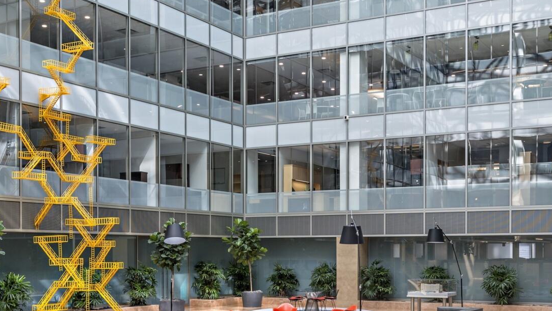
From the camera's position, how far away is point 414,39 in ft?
95.9

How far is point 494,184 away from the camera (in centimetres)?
2768

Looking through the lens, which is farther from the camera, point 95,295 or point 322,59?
point 322,59

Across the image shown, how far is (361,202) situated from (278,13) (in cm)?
802

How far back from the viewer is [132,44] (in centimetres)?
2713

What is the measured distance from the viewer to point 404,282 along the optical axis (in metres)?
30.6

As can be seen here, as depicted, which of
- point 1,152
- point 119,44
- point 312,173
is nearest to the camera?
point 1,152

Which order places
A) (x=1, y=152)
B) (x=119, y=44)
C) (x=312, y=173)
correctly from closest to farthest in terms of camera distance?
(x=1, y=152) < (x=119, y=44) < (x=312, y=173)

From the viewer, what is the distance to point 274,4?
106 ft

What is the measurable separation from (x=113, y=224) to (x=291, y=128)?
8840 mm

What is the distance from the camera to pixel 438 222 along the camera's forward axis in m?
28.5

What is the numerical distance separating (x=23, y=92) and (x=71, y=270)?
5.22 metres

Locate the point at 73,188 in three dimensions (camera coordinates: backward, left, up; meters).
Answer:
(-24.01, 5.82, -0.94)

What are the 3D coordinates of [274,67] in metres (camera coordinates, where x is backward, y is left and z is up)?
(-32.02, 0.07, 3.41)

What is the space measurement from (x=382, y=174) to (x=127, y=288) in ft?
31.8

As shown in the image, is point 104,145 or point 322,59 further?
point 322,59

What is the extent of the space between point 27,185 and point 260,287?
504 inches

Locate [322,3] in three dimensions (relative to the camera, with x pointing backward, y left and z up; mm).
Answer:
(-31119, -1752, 5721)

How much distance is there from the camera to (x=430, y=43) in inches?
1142

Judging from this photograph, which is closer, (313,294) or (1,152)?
(1,152)

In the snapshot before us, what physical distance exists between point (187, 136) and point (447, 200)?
931 centimetres

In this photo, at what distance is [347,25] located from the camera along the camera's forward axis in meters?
30.5

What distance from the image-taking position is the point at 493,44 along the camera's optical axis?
28056mm
